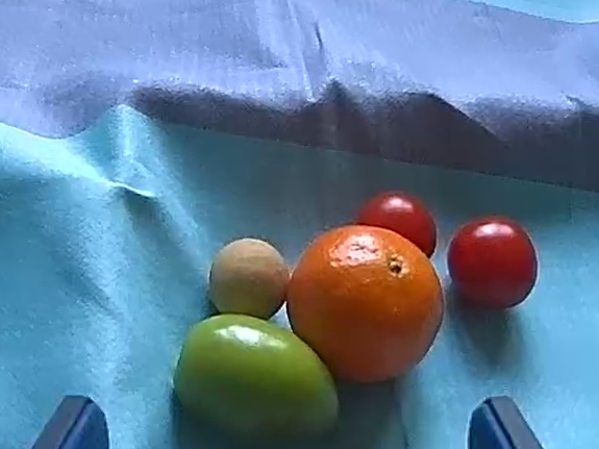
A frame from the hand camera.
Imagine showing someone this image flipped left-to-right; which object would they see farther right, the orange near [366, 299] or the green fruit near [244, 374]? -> The green fruit
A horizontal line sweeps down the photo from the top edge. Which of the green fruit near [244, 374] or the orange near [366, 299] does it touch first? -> The orange
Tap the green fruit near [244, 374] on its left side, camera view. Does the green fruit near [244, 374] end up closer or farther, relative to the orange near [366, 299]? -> Closer
